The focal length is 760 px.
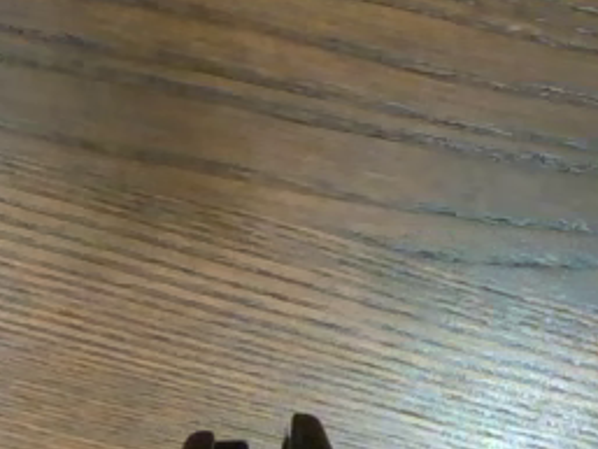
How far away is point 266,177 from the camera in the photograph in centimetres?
10.9

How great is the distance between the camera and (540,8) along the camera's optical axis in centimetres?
10.0

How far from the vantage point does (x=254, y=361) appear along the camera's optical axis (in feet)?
0.400

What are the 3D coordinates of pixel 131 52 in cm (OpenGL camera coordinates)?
(-2.3, 2.3, -10.0)

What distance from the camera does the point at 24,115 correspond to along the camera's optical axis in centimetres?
10.3

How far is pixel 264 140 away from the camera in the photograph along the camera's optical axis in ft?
0.348

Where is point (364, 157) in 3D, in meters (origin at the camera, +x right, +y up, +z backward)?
(0.009, 0.010, -0.108)

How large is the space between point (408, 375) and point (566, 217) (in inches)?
1.37

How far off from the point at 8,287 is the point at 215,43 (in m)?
0.050

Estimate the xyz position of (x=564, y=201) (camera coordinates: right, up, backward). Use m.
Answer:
(0.038, 0.003, -0.111)

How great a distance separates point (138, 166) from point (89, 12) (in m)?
0.022

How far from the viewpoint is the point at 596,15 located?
10.1 cm

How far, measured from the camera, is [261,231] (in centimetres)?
11.2

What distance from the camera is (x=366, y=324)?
0.119 metres

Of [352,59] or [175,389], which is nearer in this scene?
[352,59]

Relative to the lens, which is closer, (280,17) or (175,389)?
(280,17)

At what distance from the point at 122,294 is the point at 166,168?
22 mm

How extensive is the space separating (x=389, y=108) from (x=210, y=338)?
46mm

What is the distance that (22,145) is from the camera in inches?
4.14

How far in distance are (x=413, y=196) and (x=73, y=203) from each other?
1.95 inches
